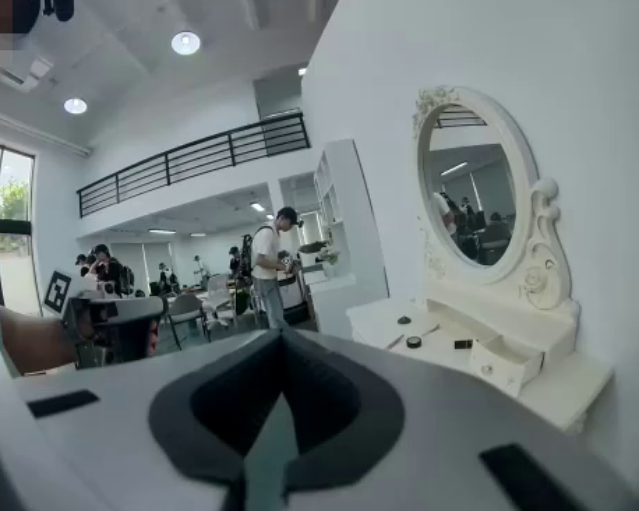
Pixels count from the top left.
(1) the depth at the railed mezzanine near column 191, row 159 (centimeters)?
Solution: 330.9 cm.
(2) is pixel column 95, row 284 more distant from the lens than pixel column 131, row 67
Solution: no
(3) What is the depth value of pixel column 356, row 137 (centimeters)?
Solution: Roughly 148.1 cm.
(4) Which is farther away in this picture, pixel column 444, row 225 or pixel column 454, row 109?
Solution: Pixel column 444, row 225.
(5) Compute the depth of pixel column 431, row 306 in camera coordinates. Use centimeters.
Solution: That's 86.1 cm.
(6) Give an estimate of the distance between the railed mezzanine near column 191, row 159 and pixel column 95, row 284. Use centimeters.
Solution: Best guess: 420.5 cm.
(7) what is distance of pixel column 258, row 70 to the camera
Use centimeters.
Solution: Pixel column 258, row 70 sits about 310.7 cm away.
